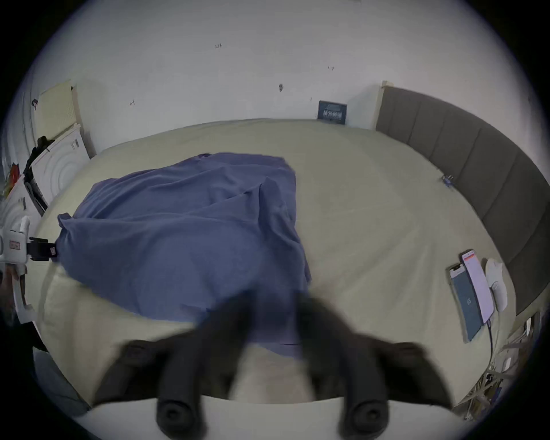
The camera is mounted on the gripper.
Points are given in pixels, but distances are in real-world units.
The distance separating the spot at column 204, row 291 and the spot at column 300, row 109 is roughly 960 mm.
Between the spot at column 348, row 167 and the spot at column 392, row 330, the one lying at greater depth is the spot at column 348, row 167.
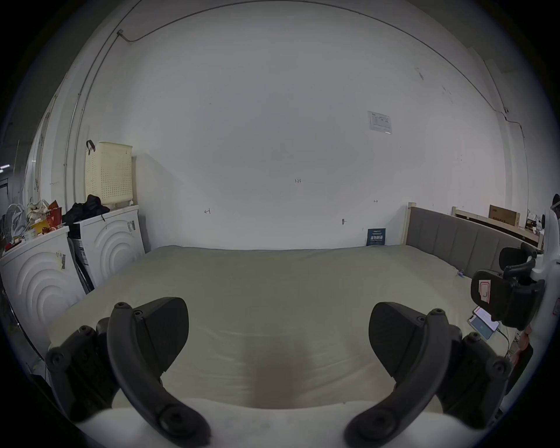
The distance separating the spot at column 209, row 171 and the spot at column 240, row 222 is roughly 424 mm.
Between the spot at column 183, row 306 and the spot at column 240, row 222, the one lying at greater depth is the spot at column 240, row 222.
